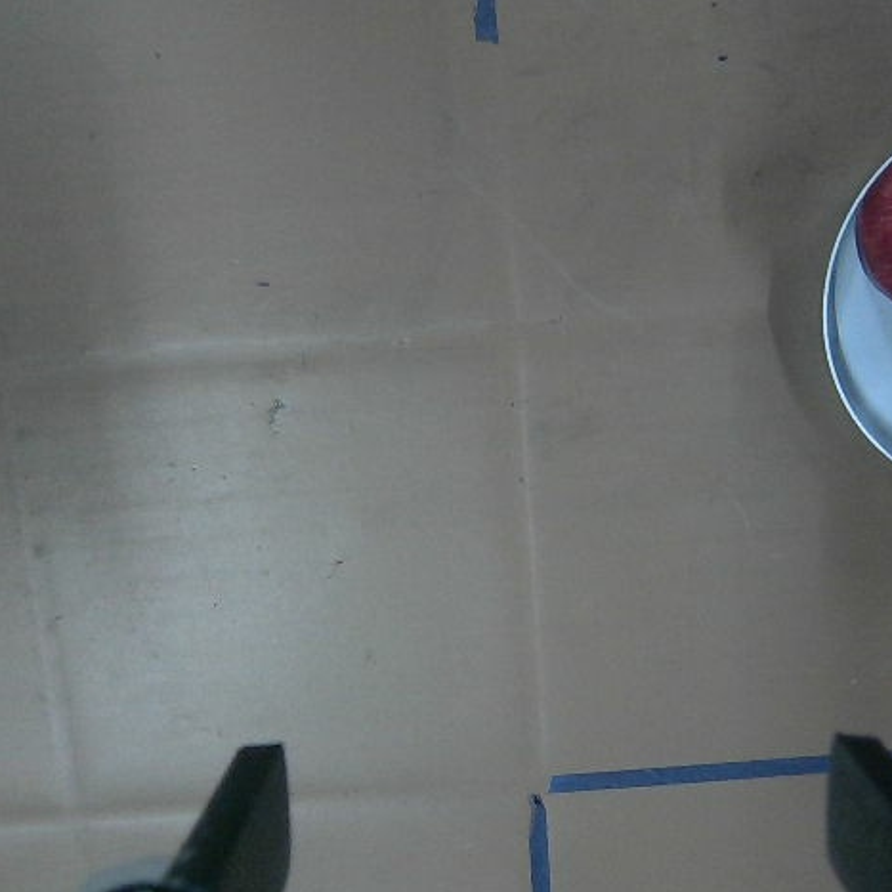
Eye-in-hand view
State the distance between the gripper fingertips and the silver plate seen at (856, 365). [cm] A rough figure will do. Leave out the unit.
33
